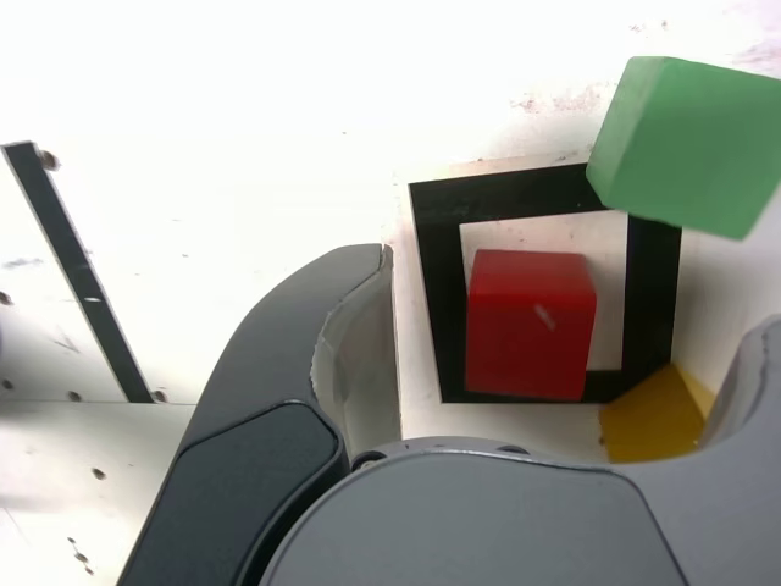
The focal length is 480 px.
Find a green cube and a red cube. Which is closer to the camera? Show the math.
Green cube: at (687, 153), depth ≈ 12.4 cm
Red cube: at (532, 299), depth ≈ 15.3 cm
Compare the depths: 12.4 < 15.3
Closer to the camera: green cube
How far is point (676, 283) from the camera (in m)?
0.18
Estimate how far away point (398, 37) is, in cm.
16.4
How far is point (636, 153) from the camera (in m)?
0.13
